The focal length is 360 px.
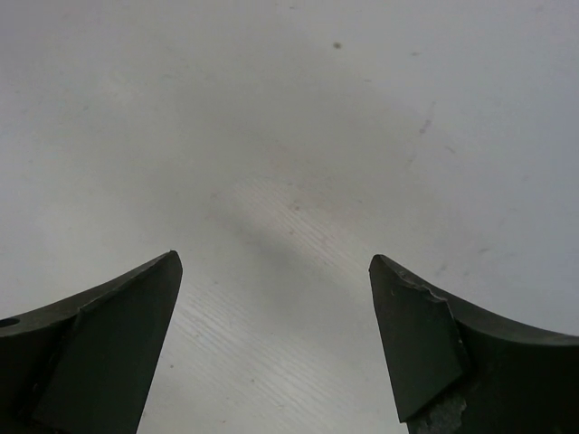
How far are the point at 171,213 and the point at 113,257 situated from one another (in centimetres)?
6.4

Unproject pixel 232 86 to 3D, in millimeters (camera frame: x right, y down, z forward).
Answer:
(-53, -126, 326)

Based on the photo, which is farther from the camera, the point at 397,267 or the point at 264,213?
the point at 264,213

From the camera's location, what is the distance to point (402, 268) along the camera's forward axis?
0.122 metres

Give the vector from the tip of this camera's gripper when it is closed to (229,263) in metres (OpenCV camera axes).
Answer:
(-0.048, 0.020, 0.168)

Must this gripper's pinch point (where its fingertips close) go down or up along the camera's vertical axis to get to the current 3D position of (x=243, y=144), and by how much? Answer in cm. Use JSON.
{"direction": "up", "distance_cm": 8.8}

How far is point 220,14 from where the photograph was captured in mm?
329

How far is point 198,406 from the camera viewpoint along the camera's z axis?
31.0 centimetres

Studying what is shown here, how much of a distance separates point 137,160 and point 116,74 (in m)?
0.083

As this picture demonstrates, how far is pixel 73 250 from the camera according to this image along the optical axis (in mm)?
314

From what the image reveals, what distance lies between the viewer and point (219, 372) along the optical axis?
0.312 meters

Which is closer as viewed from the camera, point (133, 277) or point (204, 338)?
point (133, 277)

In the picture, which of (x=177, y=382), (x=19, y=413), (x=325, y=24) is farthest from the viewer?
(x=325, y=24)

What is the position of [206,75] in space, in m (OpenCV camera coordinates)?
(-0.077, -0.136, 0.326)

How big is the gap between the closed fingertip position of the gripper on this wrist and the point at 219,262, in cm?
17.8

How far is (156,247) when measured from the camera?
0.316 metres

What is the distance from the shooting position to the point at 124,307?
9.9cm

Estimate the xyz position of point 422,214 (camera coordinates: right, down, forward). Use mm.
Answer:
(122, -7, 325)

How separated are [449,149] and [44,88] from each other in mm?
378

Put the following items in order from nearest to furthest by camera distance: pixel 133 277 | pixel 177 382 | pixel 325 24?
pixel 133 277 → pixel 177 382 → pixel 325 24

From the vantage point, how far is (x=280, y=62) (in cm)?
32.8

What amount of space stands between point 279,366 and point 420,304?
0.814 feet

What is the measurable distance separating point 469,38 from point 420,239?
0.198 m

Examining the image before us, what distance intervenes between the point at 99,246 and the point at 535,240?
0.399 metres

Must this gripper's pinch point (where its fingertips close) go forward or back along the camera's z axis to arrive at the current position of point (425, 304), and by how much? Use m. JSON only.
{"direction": "back", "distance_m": 0.058}

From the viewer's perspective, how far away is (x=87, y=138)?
320 millimetres

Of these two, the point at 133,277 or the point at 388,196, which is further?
the point at 388,196
